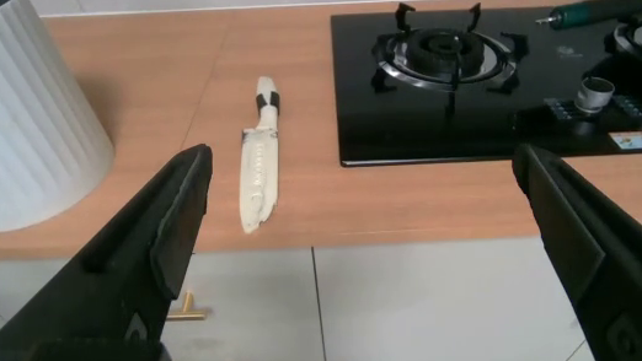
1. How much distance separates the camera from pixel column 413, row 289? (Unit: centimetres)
Its depth is about 52.4 centimetres.
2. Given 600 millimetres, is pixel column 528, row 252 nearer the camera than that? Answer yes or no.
Yes.
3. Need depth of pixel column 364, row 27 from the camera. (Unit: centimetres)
I'd say 69.8 centimetres.
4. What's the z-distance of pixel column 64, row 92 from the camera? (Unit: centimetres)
Pixel column 64, row 92 sits about 40.2 centimetres away.
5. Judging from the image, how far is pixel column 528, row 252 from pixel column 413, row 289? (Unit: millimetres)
That's roughly 149 millimetres.
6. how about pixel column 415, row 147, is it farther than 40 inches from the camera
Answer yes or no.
No.
